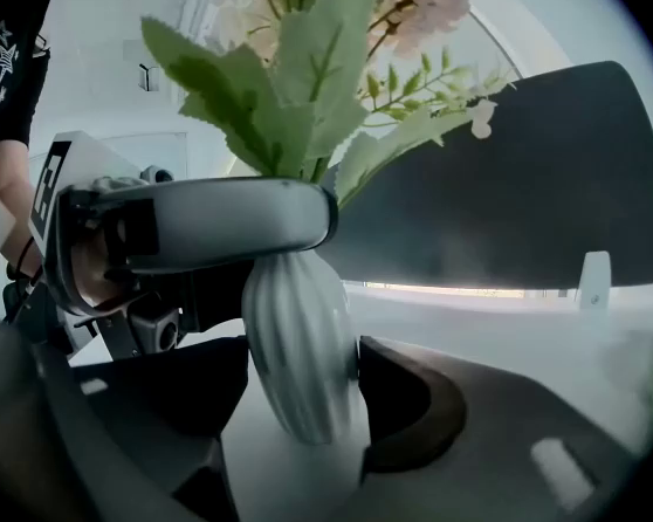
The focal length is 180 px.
which is nearer, the spot at x=449, y=194 or the spot at x=334, y=372
Answer:
the spot at x=334, y=372
Can you see whether the spot at x=288, y=280 or the spot at x=432, y=150 is farther from the camera?
Answer:
the spot at x=432, y=150
Need depth of the spot at x=417, y=296 from the camera.
Answer:
26.7 centimetres
i need the depth for the spot at x=311, y=314
Answer:
6.8 centimetres
How far back from the lens is the spot at x=307, y=311?
Answer:
6.7 centimetres
How far are the spot at x=432, y=150 and the spot at x=417, y=296 from each other?
Answer:
21.2 centimetres
Now find how far the spot at x=311, y=314 is from the spot at x=307, y=311.
Answer:
0.2 centimetres
Find the real distance, not the image one, between the spot at x=449, y=194 and the spot at x=334, y=372.
Answer:
23.4 centimetres
